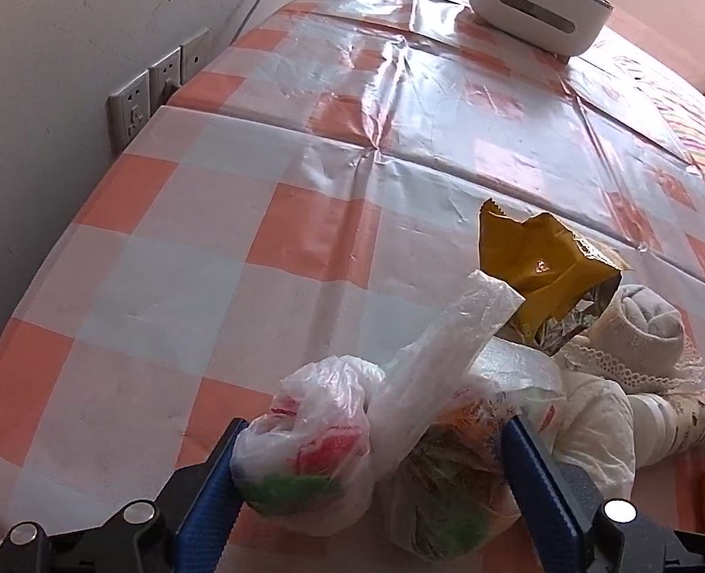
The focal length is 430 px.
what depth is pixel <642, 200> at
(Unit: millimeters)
Close to 314 millimetres.
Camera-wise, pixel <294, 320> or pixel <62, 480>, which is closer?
Pretty sure it's pixel <62, 480>.
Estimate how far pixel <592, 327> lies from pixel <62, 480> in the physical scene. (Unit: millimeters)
Approximately 225 millimetres.
